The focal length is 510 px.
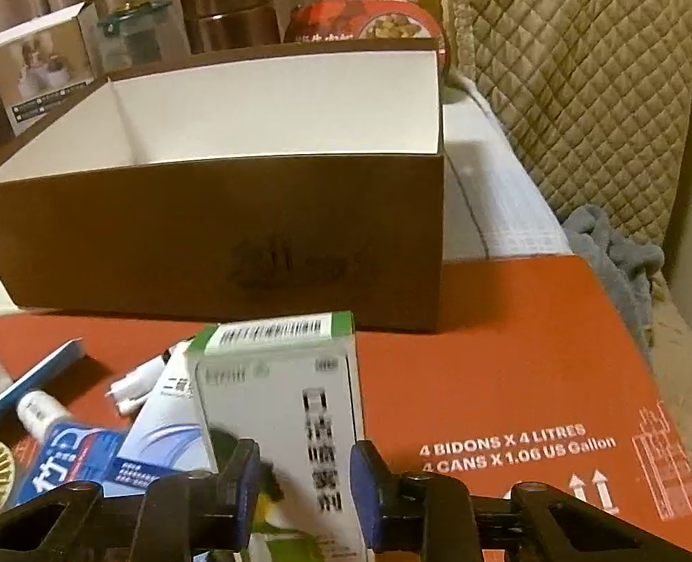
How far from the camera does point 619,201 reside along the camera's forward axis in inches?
29.84

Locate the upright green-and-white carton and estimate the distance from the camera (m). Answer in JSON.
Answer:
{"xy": [288, 439], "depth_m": 0.127}

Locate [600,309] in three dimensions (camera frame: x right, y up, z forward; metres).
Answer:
(0.170, -0.016, 0.320)

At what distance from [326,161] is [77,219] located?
0.167m

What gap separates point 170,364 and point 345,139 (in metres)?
0.313

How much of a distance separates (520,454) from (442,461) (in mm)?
41

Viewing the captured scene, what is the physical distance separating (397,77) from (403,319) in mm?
249

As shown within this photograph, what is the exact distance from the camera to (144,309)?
0.346m

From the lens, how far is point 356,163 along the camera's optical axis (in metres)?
0.249

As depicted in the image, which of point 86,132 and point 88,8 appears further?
point 88,8

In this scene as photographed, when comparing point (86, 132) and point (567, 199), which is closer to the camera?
point (86, 132)

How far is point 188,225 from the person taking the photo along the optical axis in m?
0.290

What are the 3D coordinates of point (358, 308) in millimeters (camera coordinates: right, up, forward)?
(8, -16, 312)

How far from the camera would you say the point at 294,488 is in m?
0.129

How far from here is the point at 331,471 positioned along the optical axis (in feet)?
0.420

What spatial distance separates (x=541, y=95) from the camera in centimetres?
65.9

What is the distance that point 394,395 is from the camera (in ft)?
0.931

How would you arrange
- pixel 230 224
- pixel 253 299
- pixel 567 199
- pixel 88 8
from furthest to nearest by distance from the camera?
1. pixel 567 199
2. pixel 88 8
3. pixel 253 299
4. pixel 230 224
